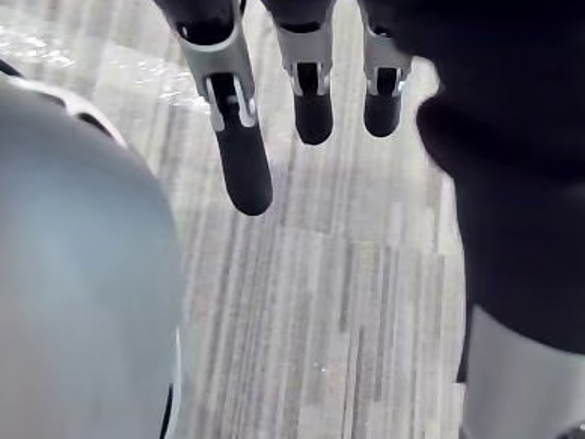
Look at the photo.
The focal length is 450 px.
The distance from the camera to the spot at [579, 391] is 2.8 inches.
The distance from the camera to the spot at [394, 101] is 6.9 inches.
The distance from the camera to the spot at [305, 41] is 5.5 inches.
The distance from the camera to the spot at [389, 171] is 27.3 inches.
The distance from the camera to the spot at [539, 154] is 2.3 inches.
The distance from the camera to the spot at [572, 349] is 2.6 inches.
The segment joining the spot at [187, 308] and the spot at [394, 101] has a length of 18.1 inches.
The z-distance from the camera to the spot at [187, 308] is 22.7 inches.
